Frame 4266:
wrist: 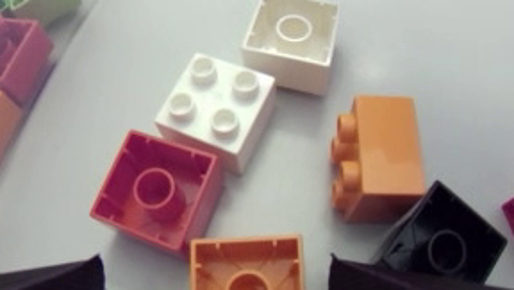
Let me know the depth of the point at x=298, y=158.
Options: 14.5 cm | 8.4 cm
14.5 cm
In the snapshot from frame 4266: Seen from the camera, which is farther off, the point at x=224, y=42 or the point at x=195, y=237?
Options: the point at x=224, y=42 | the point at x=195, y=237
the point at x=224, y=42
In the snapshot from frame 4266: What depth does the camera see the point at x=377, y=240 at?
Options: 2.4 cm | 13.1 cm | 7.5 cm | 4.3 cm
13.1 cm
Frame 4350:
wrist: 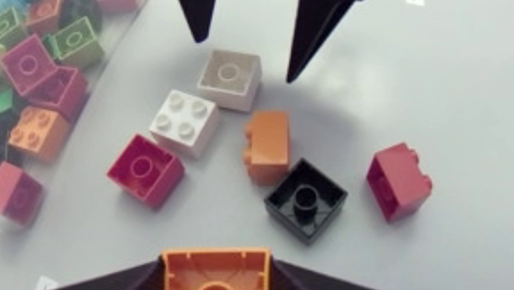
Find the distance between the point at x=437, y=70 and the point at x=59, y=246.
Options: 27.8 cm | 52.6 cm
27.8 cm
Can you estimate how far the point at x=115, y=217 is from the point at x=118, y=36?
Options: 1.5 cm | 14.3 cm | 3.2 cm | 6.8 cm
14.3 cm
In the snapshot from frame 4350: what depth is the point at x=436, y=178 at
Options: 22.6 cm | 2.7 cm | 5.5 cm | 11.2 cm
22.6 cm
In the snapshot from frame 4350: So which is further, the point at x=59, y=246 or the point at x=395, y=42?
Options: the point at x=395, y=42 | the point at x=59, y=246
the point at x=395, y=42
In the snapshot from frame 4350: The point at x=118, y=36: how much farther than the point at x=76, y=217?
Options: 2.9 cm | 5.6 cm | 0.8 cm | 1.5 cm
5.6 cm
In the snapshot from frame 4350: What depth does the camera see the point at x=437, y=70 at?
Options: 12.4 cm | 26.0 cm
26.0 cm
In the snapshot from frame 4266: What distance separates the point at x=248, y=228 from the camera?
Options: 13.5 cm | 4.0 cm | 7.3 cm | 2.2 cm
13.5 cm
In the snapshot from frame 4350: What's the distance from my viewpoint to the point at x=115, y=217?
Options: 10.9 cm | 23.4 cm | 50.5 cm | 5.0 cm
23.4 cm
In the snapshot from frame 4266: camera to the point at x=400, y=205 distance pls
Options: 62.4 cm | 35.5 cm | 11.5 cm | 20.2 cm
11.5 cm
